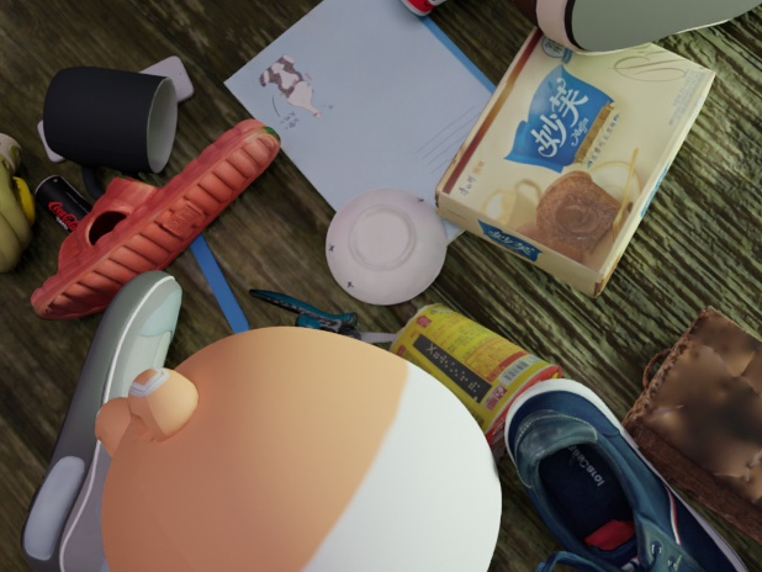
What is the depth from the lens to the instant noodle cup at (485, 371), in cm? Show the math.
Edge pixels: (389, 346), (561, 375)
True size across the line of sight ≈ 13.7 cm
Size in pixels = √((561 - 389)² + (375 - 346)²) = 174 px
Focal length ≈ 1130 px
Distance = focal length × true size / size in pixels = 1130 × 13.7 / 174 = 89.0 cm
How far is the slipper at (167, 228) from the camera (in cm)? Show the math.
Edge pixels: (45, 318), (244, 119)
True size across the line of sight ≈ 23.7 cm
Size in pixels = √((244 - 45)² + (318 - 119)²) = 281 px
Distance = focal length × true size / size in pixels = 1130 × 23.7 / 281 = 95.3 cm
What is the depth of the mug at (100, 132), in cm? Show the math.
Edge pixels: (40, 131), (176, 131)
True size across the line of sight ≈ 11.9 cm
Size in pixels = 176 - 40 = 136 px
Distance = focal length × true size / size in pixels = 1130 × 11.9 / 136 = 98.9 cm
